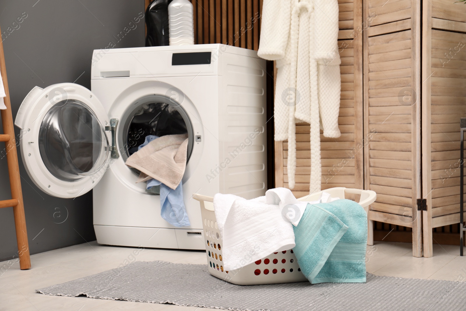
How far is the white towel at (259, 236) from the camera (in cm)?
161.8
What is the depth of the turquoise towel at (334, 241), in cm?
168.4
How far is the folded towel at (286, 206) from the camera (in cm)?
166.4
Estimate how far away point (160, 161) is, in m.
2.369
